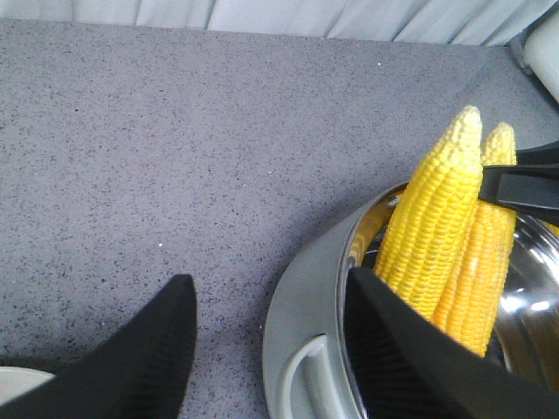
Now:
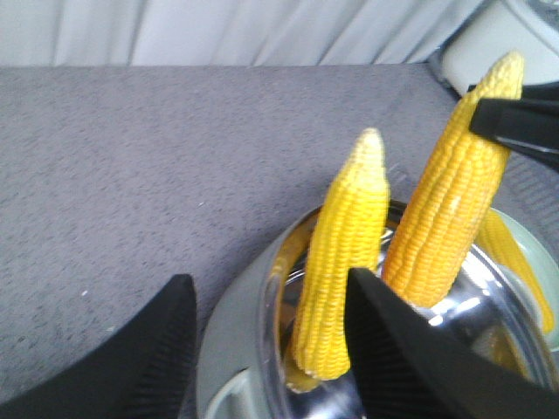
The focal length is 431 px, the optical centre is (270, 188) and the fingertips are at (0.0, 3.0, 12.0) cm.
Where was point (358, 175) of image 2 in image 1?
[452, 155]
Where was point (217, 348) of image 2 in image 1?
[288, 313]
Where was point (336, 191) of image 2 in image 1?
[427, 169]
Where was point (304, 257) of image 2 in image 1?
[382, 233]
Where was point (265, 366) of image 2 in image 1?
[343, 335]
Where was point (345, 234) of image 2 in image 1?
[431, 214]
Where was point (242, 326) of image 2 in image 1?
[318, 293]
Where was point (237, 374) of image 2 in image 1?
[314, 339]
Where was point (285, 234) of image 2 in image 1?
[365, 208]
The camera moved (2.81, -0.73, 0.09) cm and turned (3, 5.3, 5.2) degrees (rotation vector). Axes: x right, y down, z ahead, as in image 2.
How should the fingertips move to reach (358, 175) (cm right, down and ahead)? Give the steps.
Same point in image 1: (452, 155)
Lens distortion: small
Without the rotation = (452, 155) rotated by (-3, -5.3, -5.2) degrees = (404, 164)
Parallax in x = 404 − 358 = 46 px
Pixels from centre = 404 − 270 = 134 px
Depth = (focal length × move right − pixels from centre × move ahead) ÷ parallax = (431 × 2.81 − 134 × 0.09) ÷ 46 = (1211.11 − 12.06) ÷ 46 = 1199.05 ÷ 46 = 26.1 cm
Right of the camera = (x − centre x) × depth ÷ focal length = (358 − 270) × 26.1 ÷ 431 = 5.3 cm
Down from the camera = (y − centre y) × depth ÷ focal length = (175 − 188) × 26.1 ÷ 431 = -0.8 cm
From the fingertips = (right, down, depth) − fingertips = (5.3, -0.8, 26.1) − (0.0, 3.0, 12.0) = (5.3, -3.8, 14.1) cm
Would closing now pinch that exact spot? no
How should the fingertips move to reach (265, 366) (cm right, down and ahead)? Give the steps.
Same point in image 1: (343, 335)
Lens distortion: small
Without the rotation = (343, 335) rotated by (-3, -5.3, -5.2) degrees = (318, 353)
Parallax in x = 318 − 265 = 53 px
Pixels from centre = 318 − 270 = 48 px
Depth = (focal length × move right − pixels from centre × move ahead) ÷ parallax = (431 × 2.81 − 48 × 0.09) ÷ 53 = (1211.11 − 4.32) ÷ 53 = 1206.79 ÷ 53 = 22.8 cm
Right of the camera = (x − centre x) × depth ÷ focal length = (265 − 270) × 22.8 ÷ 431 = -0.3 cm
Down from the camera = (y − centre y) × depth ÷ focal length = (366 − 188) × 22.8 ÷ 431 = 9.4 cm
From the fingertips = (right, down, depth) − fingertips = (-0.3, 9.4, 22.8) − (0.0, 3.0, 12.0) = (-0.3, 6.4, 10.8) cm
Would closing now pinch that exact spot? no
